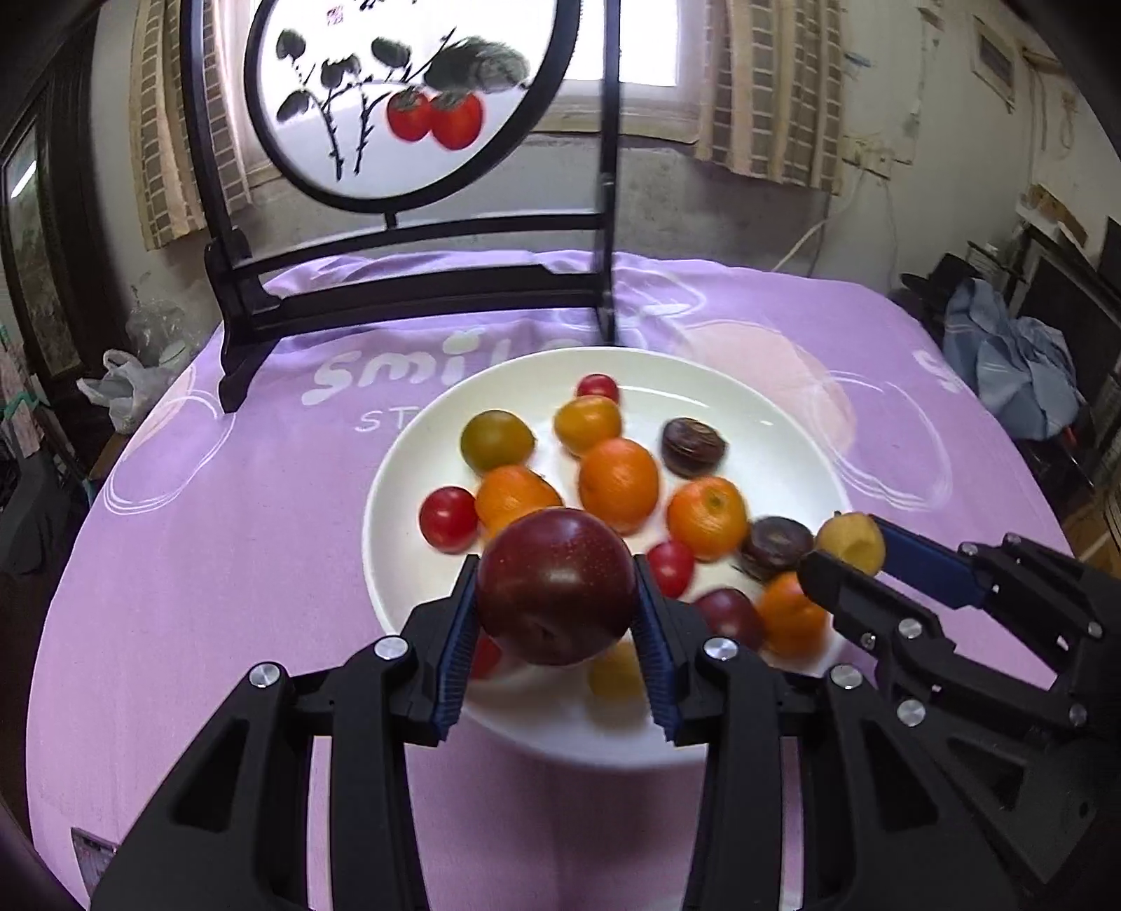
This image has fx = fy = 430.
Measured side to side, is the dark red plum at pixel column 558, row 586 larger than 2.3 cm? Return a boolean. true
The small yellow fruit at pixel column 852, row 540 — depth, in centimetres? 11.0 cm
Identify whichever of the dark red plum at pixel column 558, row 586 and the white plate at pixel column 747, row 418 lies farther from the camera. the white plate
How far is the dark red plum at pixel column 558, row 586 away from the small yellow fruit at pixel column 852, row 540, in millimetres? 95 mm
